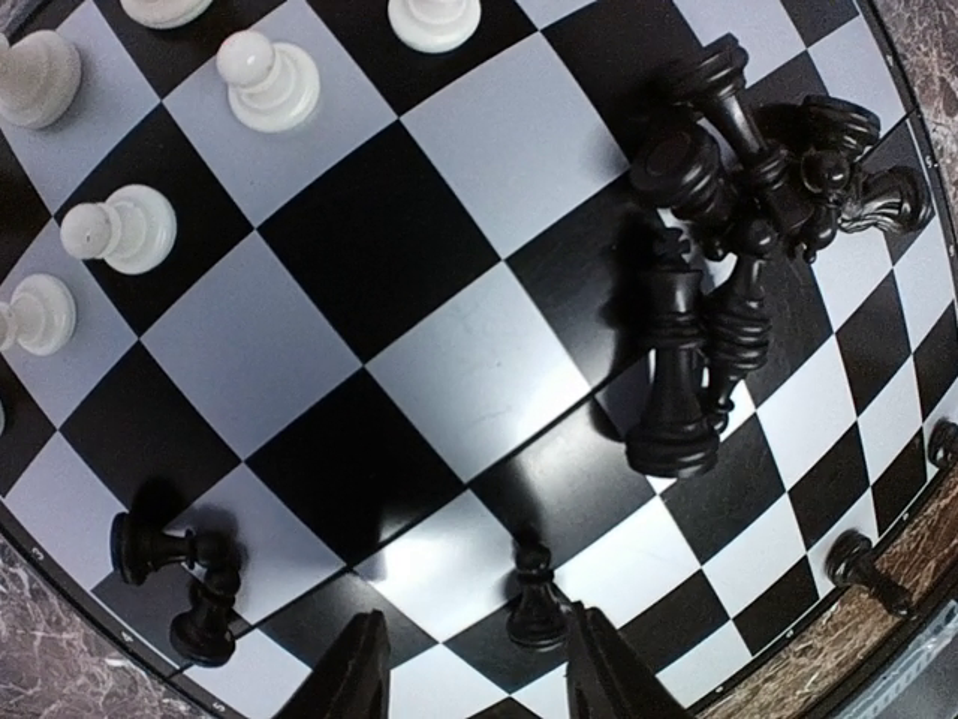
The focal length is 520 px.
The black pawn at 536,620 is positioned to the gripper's right.
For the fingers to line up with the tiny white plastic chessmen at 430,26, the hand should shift 0.008 m to the left.
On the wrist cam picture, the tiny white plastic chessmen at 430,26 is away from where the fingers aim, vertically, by 0.108 m up.
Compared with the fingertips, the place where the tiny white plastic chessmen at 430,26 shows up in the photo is higher.
